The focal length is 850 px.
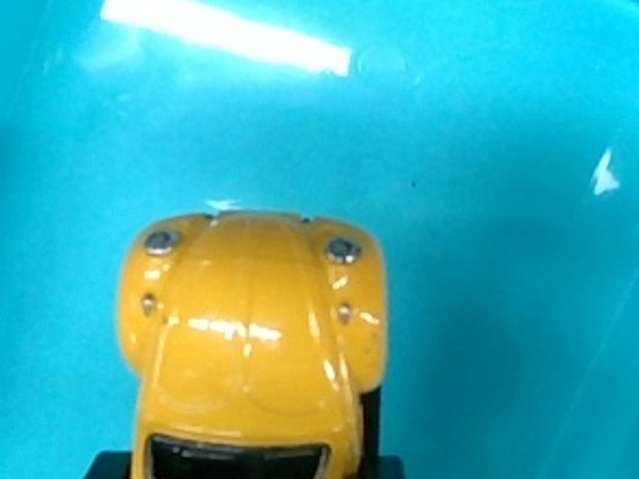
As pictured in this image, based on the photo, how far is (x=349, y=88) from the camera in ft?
0.95

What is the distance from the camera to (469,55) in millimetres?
287

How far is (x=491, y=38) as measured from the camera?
28.6cm

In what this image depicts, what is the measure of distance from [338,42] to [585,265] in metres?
0.12

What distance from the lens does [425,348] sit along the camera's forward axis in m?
0.30

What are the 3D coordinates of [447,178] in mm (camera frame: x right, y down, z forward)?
(44, -21, 294)

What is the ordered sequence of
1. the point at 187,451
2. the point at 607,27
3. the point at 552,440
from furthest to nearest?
the point at 552,440 > the point at 607,27 > the point at 187,451

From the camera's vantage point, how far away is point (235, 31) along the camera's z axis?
287 mm

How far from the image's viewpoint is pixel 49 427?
1.021 feet

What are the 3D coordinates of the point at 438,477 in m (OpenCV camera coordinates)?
(0.043, 0.086, 0.310)

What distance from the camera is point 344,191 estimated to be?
0.968 feet

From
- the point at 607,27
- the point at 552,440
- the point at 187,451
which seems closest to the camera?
the point at 187,451

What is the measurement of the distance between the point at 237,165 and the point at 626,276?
141 millimetres

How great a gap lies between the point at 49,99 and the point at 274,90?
0.08 m

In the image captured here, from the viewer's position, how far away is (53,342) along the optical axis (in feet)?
1.00

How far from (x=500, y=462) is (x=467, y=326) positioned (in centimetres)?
5.2

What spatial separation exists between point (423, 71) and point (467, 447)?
0.14m

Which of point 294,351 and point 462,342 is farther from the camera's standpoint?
point 462,342

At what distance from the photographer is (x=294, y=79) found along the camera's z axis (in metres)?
0.29

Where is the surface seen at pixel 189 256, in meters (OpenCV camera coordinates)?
(-0.022, 0.003, 0.146)

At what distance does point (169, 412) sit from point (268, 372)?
1.8cm

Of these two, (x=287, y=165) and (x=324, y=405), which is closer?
(x=324, y=405)

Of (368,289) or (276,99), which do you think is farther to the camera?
(276,99)
